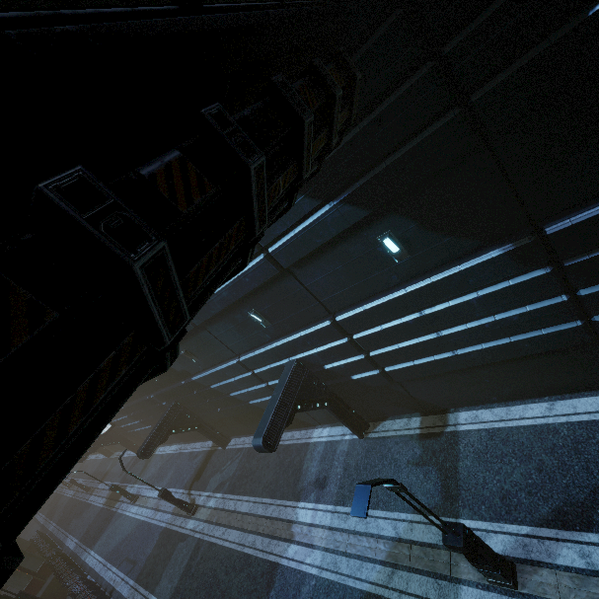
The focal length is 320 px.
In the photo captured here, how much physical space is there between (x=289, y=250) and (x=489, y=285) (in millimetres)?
5378

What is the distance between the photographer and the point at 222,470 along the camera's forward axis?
20427mm

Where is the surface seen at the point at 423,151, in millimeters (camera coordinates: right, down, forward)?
(2505, -2985, 6310)

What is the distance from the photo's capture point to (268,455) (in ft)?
59.2

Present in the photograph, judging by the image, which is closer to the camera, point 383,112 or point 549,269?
point 383,112

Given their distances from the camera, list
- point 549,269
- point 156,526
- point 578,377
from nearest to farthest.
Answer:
1. point 549,269
2. point 578,377
3. point 156,526

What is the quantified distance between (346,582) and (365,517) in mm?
7549

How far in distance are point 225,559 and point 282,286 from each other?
13571 mm

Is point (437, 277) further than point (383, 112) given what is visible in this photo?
Yes

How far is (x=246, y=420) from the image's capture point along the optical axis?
1972 cm

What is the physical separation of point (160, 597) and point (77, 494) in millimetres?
33323

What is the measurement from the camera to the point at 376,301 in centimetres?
945

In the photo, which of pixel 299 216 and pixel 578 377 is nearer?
pixel 299 216

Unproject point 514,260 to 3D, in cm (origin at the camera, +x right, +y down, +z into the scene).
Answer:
(492, -91, 714)

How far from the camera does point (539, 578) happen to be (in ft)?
24.1

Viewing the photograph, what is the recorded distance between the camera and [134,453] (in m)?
35.8

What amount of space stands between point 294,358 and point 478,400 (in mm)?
6879

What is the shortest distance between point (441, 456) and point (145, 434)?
2896 cm

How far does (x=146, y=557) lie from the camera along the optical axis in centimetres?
1961

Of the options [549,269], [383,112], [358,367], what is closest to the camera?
[383,112]

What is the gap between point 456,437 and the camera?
36.4 feet

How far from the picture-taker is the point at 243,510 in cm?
1636

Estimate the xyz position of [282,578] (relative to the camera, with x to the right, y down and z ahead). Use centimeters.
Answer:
(-64, 1062, 1206)
